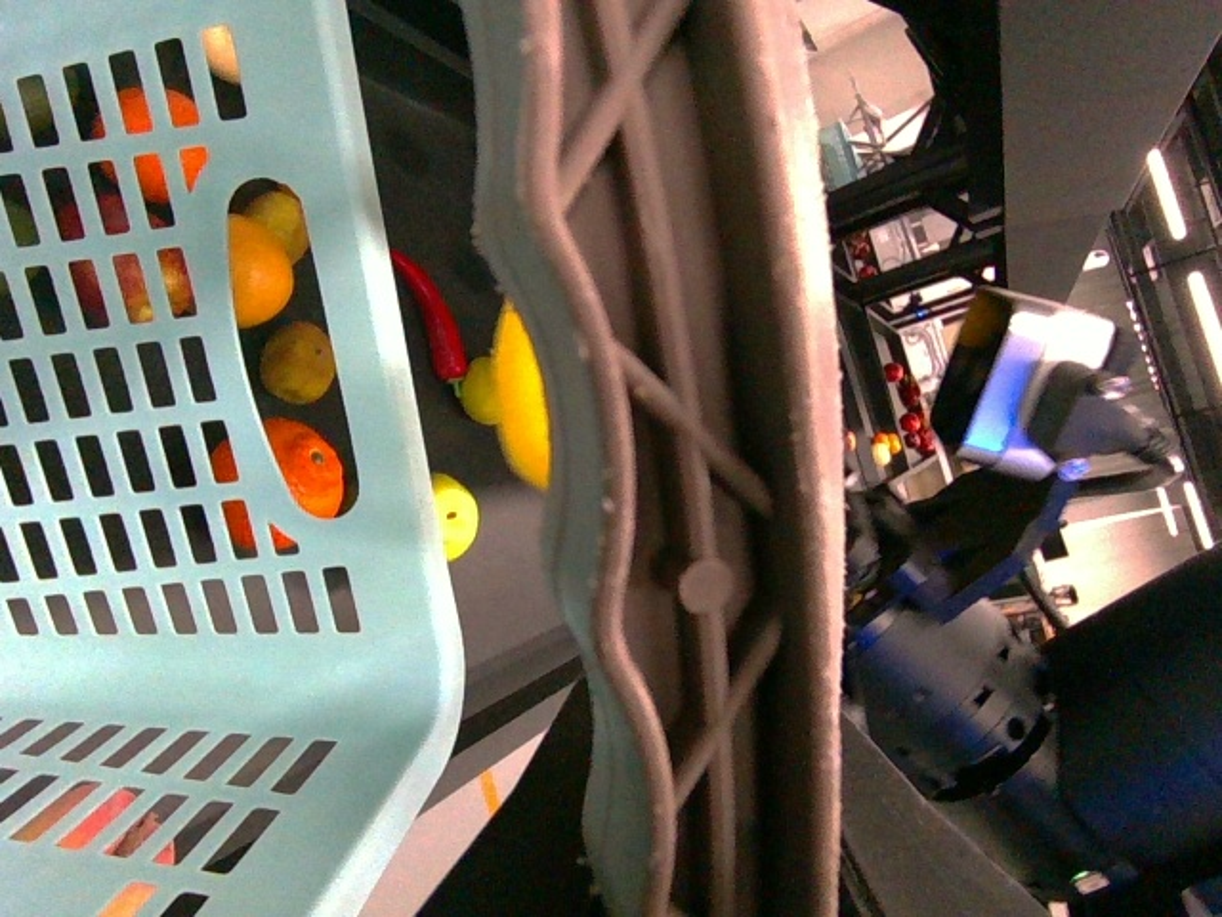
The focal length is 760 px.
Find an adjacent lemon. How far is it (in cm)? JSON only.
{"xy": [298, 358], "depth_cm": 56.6}
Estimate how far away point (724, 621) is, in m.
0.07
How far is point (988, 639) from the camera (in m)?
0.21
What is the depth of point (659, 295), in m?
0.06
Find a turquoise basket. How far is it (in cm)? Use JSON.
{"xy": [243, 711], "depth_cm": 25.0}
